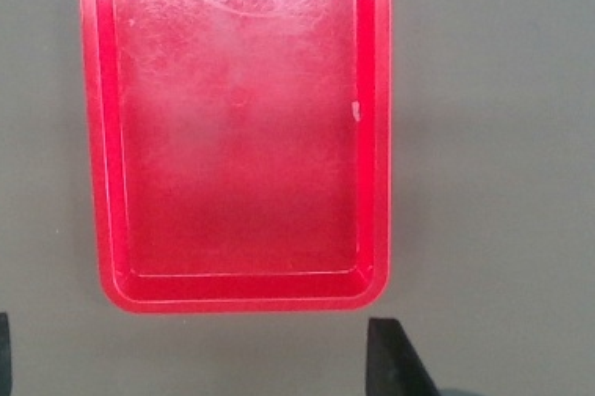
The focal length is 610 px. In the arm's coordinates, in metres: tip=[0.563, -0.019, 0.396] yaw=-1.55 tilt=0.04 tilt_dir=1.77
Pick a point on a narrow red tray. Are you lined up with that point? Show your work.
Narrow red tray: at (239, 55)
Going straight down, the gripper lands at: (236, 120)
Error right in the picture ≈ 0.004 m
Error up in the picture ≈ 0.060 m
Picture right, in the arm's axes = (cos(yaw), sin(yaw)) = (cos(-1.55), sin(-1.55)) = (0.021, -1.000)
Picture up, in the arm's axes = (-sin(yaw), cos(yaw)) = (1.000, 0.021)
Move = error right × picture right + error up × picture up = 0.004 × (0.021, -1.000) + 0.060 × (1.000, 0.021) = (0.060, -0.003) m
Goal = tip + move = (0.563, -0.019) + (0.060, -0.003) = (0.623, -0.022) m
Length of the move = √(0.060² + (-0.003)²) = 0.060 m
Lined up (within 0.02 m)? 0.060 ≥ 0.02, so no
